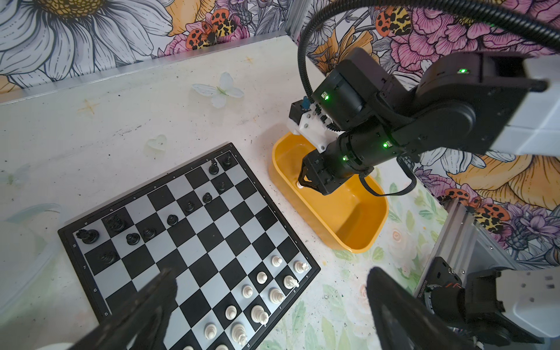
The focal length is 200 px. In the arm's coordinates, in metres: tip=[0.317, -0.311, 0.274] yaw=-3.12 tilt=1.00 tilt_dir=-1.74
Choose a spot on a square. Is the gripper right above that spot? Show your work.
Square: pixel (203, 269)
Spot straight below the gripper: (225, 285)
Error right in the image ≈ -0.036 m
Error up in the image ≈ 0.021 m
Image right, in the arm's axes = (cos(yaw), sin(yaw)) = (cos(-3.12), sin(-3.12)) = (-1.000, -0.022)
Image up, in the arm's axes = (-sin(yaw), cos(yaw)) = (0.022, -1.000)
Move = error right × image right + error up × image up = -0.036 × (-1.000, -0.022) + 0.021 × (0.022, -1.000) = (0.036, -0.020) m
Goal = tip + move = (0.317, -0.311) + (0.036, -0.020) = (0.353, -0.331) m
Length of the move = √(0.036² + (-0.020)²) = 0.041 m
Lined up (within 0.02 m)? 0.041 ≥ 0.02, so no
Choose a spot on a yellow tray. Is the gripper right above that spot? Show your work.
Yellow tray: pixel (345, 216)
Spot straight below the gripper: (225, 285)
Error right in the image ≈ 0.246 m
Error up in the image ≈ 0.121 m
Image right, in the arm's axes = (cos(yaw), sin(yaw)) = (cos(-3.12), sin(-3.12)) = (-1.000, -0.022)
Image up, in the arm's axes = (-sin(yaw), cos(yaw)) = (0.022, -1.000)
Move = error right × image right + error up × image up = 0.246 × (-1.000, -0.022) + 0.121 × (0.022, -1.000) = (-0.243, -0.126) m
Goal = tip + move = (0.317, -0.311) + (-0.243, -0.126) = (0.074, -0.437) m
Length of the move = √((-0.243)² + (-0.126)²) = 0.274 m
Lined up (within 0.02 m)? 0.274 ≥ 0.02, so no
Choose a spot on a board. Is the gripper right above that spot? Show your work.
Board: pixel (224, 239)
Spot straight below the gripper: (225, 285)
Error right in the image ≈ -0.008 m
Error up in the image ≈ 0.062 m
Image right, in the arm's axes = (cos(yaw), sin(yaw)) = (cos(-3.12), sin(-3.12)) = (-1.000, -0.022)
Image up, in the arm's axes = (-sin(yaw), cos(yaw)) = (0.022, -1.000)
Move = error right × image right + error up × image up = -0.008 × (-1.000, -0.022) + 0.062 × (0.022, -1.000) = (0.009, -0.062) m
Goal = tip + move = (0.317, -0.311) + (0.009, -0.062) = (0.326, -0.373) m
Length of the move = √(0.009² + (-0.062)²) = 0.063 m
Lined up (within 0.02 m)? 0.063 ≥ 0.02, so no
